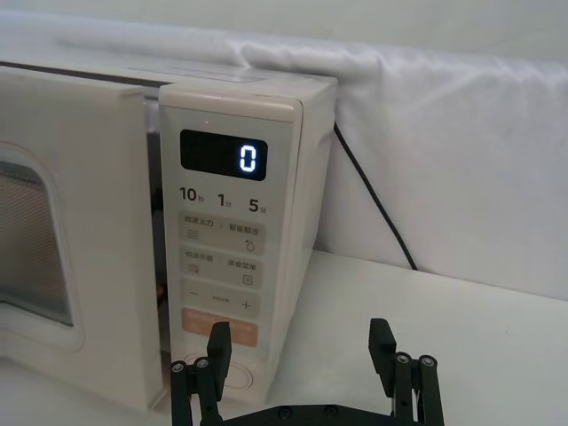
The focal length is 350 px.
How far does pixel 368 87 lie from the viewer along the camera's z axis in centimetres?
43.4

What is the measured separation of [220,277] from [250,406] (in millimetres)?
134

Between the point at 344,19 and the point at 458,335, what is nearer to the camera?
the point at 458,335

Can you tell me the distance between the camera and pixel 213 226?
0.222 meters

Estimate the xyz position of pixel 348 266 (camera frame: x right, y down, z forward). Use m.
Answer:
(0.091, 0.071, 0.520)

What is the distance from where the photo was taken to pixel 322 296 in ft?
1.472

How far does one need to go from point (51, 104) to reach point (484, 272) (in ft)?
1.751

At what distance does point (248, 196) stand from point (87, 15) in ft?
1.917

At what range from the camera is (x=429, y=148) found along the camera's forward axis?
0.447m

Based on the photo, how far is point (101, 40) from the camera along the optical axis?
1.625 feet

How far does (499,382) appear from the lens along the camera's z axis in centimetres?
34.5

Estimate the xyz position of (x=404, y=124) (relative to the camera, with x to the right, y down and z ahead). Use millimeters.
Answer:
(149, -119, 442)

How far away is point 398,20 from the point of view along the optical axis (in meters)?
0.501

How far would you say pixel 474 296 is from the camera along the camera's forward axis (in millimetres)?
476

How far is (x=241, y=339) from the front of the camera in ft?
0.840

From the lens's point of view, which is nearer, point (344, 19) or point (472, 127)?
point (472, 127)

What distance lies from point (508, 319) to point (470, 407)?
172mm

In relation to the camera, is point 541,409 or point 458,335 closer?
point 541,409

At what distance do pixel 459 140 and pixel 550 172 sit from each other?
0.376 feet

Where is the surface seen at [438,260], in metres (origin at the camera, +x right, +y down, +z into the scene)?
(0.222, 0.061, 0.510)

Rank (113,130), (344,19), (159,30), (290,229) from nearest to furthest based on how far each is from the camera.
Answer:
(113,130) < (290,229) < (159,30) < (344,19)

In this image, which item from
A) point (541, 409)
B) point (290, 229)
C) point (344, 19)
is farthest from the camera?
point (344, 19)

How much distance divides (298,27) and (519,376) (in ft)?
1.761
